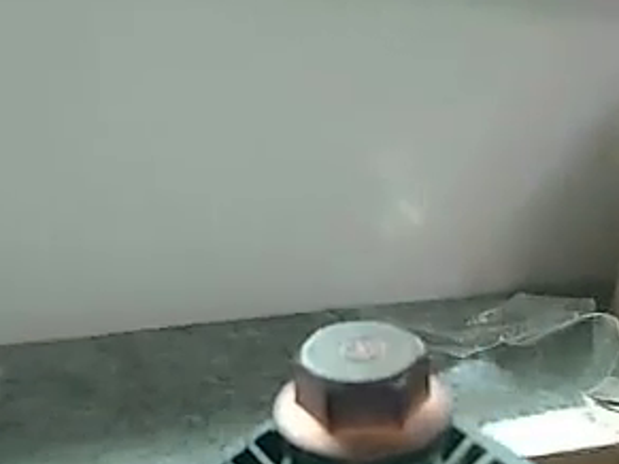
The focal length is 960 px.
Question: How far is the spot at x=198, y=371 from where the picture was taken? In metres, please.
Answer: Roughly 0.534 m.

Question: From where this photo was taken, how far away is the spot at x=107, y=158? In metres, please.
Answer: Roughly 0.501 m.

Question: Does the spot at x=162, y=24 appear closer to the camera than the spot at x=609, y=203 in this picture?
Answer: Yes.

Question: Tell me the distance from the viewpoint to the spot at x=420, y=37. In metres, please.
Answer: Roughly 0.553 m.

Question: Tell me the distance between the spot at x=609, y=203 and the spot at x=162, y=24. In metres, please.
Answer: Roughly 0.360 m.

Question: Work out how far the spot at x=313, y=213 is from the spot at x=198, y=371. In metres, please.
Answer: Roughly 0.115 m.

